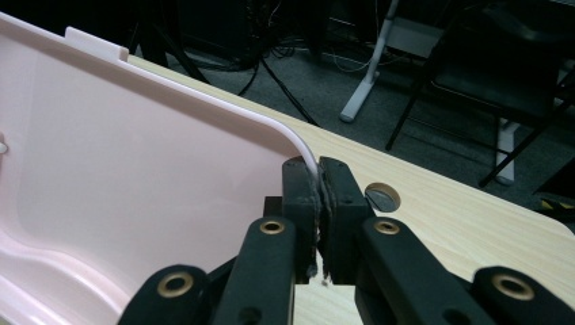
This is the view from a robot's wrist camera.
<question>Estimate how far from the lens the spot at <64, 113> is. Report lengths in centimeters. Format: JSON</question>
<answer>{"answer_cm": 17.5}</answer>
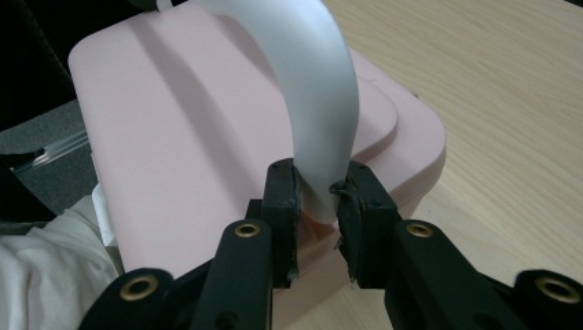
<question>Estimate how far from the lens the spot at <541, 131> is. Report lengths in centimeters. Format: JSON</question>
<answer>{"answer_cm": 29.5}</answer>
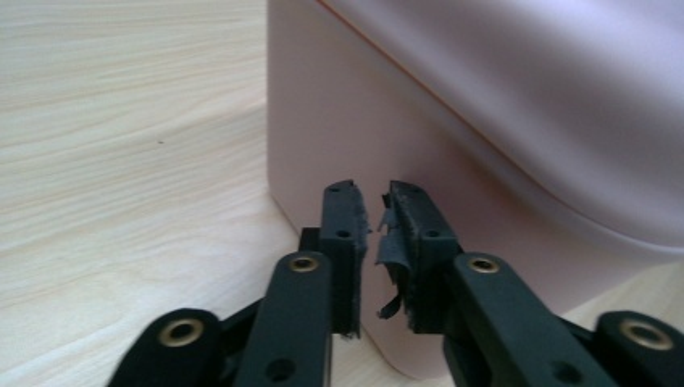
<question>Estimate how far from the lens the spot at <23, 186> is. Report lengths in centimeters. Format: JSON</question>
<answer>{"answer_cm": 19.1}</answer>
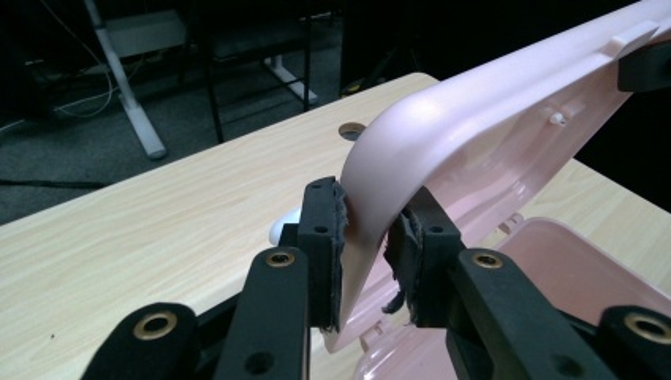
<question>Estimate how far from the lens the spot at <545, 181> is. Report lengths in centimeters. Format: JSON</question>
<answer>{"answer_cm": 26.9}</answer>
